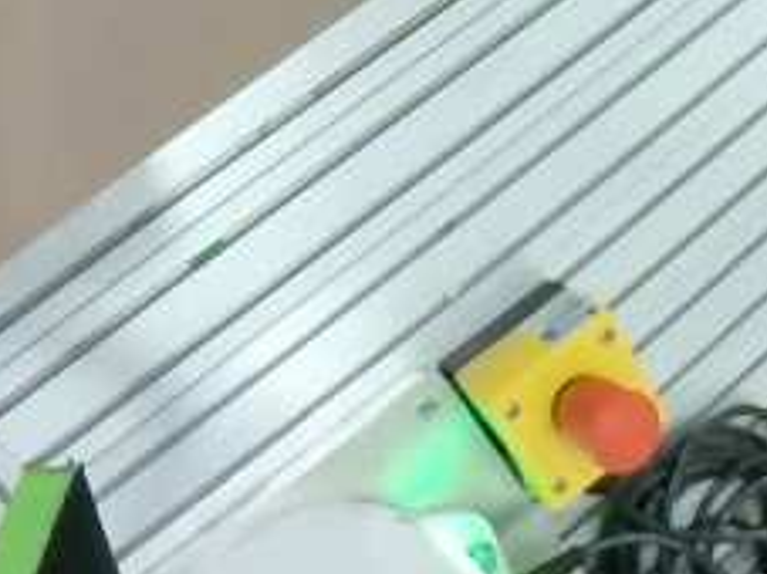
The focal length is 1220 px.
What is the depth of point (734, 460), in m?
0.649
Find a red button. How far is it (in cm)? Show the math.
Pixel: (599, 416)
Endpoints: (557, 399), (657, 449)
Span in pixels = √((657 − 557)² + (449 − 399)²) = 112 px
Actual span ≈ 5.0 cm
Depth = focal length × actual span ÷ span in pixels = 1220 × 5.0 ÷ 112 = 54.5 cm
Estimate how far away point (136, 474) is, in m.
0.540
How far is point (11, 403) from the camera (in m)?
0.517
